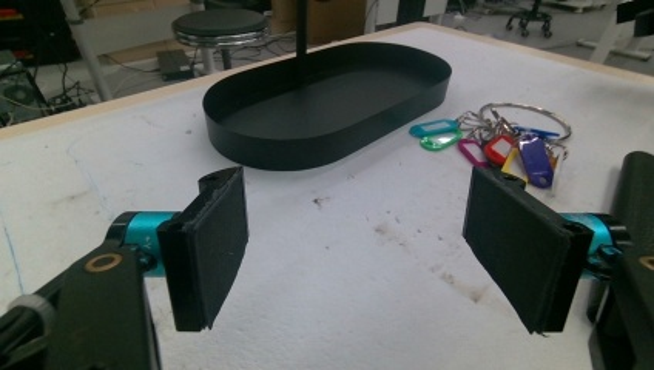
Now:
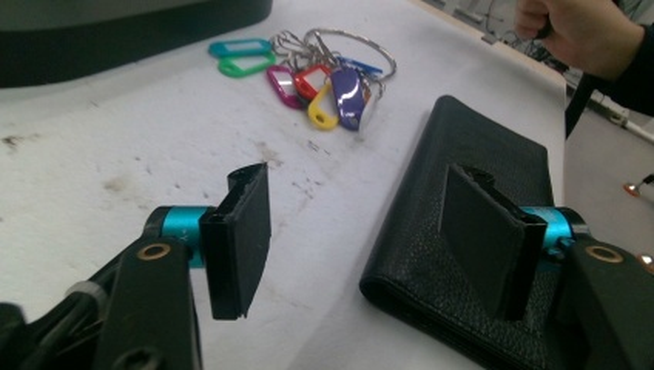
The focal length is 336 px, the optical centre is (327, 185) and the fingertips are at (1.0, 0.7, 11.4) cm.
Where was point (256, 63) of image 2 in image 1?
[448, 139]
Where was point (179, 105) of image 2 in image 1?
[403, 174]
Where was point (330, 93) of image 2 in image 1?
[517, 158]
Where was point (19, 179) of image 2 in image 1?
[328, 224]
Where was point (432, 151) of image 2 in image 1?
[634, 205]
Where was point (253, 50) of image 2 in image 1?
[443, 128]
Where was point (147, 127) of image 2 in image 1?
[387, 190]
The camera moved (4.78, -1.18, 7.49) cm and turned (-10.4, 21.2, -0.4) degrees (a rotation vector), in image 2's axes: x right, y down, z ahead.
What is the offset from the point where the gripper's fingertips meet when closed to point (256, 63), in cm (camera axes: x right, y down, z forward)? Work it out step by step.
Match in image 1: (448, 139)
Lens distortion: small
Without the rotation = (448, 139) rotated by (10.4, -21.2, 0.4) degrees = (321, 79)
Shift in x = 321 - 256 = 65 px
Pixels from centre = 321 - 327 = -6 px
Depth = (focal length * move right - pixels from centre * move ahead) / shift = (336 * 4.78 - (-6) * 7.49) / 65 = (1606.08 - (-44.94)) / 65 = 1651.02 / 65 = 25.4 cm
Right of the camera = (x - centre x) * depth / focal length = (256 - 327) * 25.4 / 336 = -5.4 cm
Down from the camera = (y - centre y) * depth / focal length = (63 - 185) * 25.4 / 336 = -9.2 cm
From the fingertips = (right, down, depth) - fingertips = (-5.4, -9.2, 25.4) - (1.0, 0.7, 11.4) = (-6.4, -9.9, 14.0) cm
If I closed now, would that point be between the fingertips? no
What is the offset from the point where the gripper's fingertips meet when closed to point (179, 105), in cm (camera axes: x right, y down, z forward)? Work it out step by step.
Match in image 1: (403, 174)
Lens distortion: small
Without the rotation = (403, 174) rotated by (10.4, -21.2, 0.4) degrees = (277, 112)
Shift in x = 277 - 179 = 98 px
Pixels from centre = 277 - 327 = -50 px
Depth = (focal length * move right - pixels from centre * move ahead) / shift = (336 * 4.78 - (-50) * 7.49) / 98 = (1606.08 - (-374.5)) / 98 = 1980.58 / 98 = 20.2 cm
Right of the camera = (x - centre x) * depth / focal length = (179 - 327) * 20.2 / 336 = -8.9 cm
Down from the camera = (y - centre y) * depth / focal length = (105 - 185) * 20.2 / 336 = -4.8 cm
From the fingertips = (right, down, depth) - fingertips = (-8.9, -4.8, 20.2) - (1.0, 0.7, 11.4) = (-9.9, -5.5, 8.8) cm
If I closed now, would that point be between the fingertips? no
